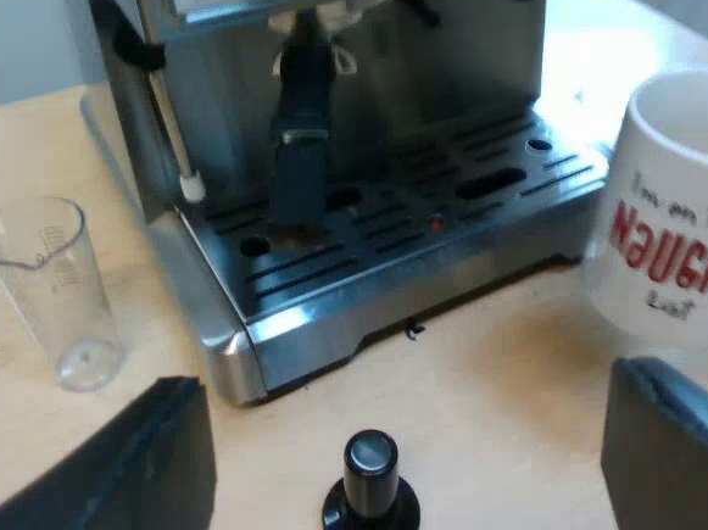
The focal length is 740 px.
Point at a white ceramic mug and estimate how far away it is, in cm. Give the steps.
Location: (674, 265)
Edge pixels: (674, 72), (674, 345)
Apparent size = 345 - 72 = 273 px
True size: about 11.9 cm
Depth = focal length * true size / apparent size = 740 * 11.9 / 273 = 32.3 cm
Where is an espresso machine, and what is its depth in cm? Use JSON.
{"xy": [344, 165], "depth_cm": 50.9}
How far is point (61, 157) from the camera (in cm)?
59.4
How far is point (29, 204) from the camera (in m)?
0.389
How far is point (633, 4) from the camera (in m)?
0.826
